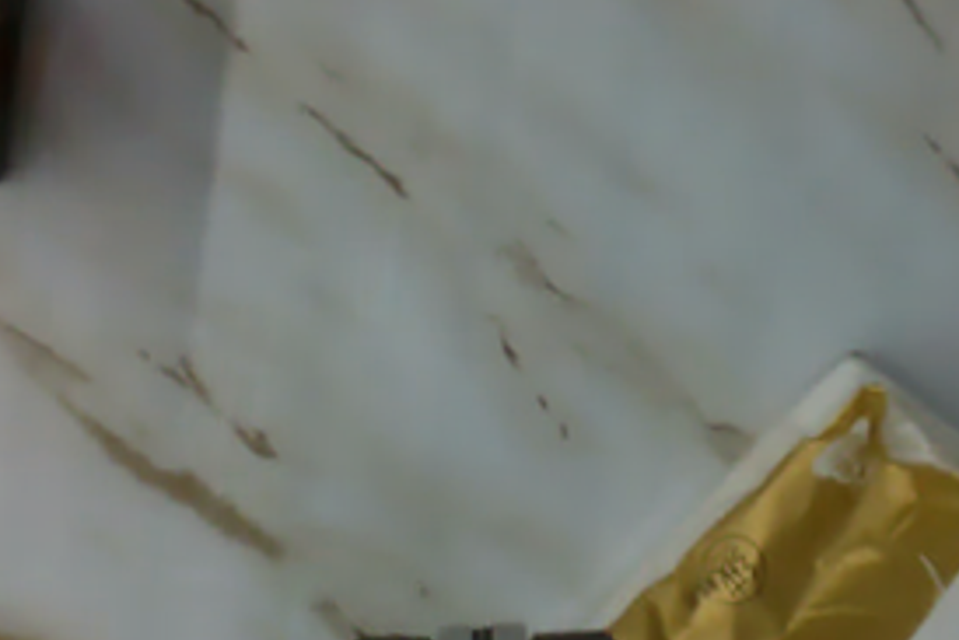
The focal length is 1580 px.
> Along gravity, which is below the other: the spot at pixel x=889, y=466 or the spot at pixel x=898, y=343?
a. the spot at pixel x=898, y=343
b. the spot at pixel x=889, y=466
a. the spot at pixel x=898, y=343
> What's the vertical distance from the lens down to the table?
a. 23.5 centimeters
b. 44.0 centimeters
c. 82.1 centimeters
b. 44.0 centimeters
